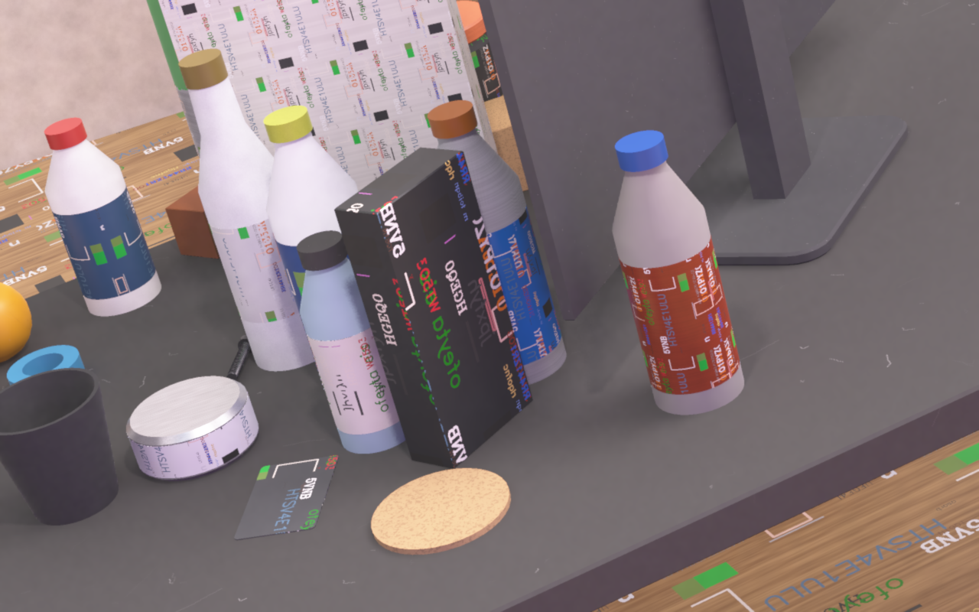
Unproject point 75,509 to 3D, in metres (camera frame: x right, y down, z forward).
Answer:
(-0.272, 0.133, 1.511)

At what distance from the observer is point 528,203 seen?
178.8 centimetres

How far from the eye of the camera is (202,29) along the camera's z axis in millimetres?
1619

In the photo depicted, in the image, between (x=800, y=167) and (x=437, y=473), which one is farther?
(x=800, y=167)

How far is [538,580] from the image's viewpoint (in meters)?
1.319

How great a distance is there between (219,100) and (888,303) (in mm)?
468

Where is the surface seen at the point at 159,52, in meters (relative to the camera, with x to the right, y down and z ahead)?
(-0.572, -0.440, 3.990)

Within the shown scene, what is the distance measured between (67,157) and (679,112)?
1.604 feet

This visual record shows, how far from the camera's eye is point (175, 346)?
172.0 centimetres

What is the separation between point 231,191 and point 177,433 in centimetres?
17.6

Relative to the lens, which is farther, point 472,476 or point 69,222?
point 69,222

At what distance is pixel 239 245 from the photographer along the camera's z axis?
1.594m

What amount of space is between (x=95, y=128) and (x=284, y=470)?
260.3cm

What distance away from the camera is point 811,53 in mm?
1913

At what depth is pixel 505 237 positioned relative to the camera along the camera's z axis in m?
1.484

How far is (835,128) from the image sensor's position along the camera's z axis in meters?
1.744

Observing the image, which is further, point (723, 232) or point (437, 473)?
point (723, 232)
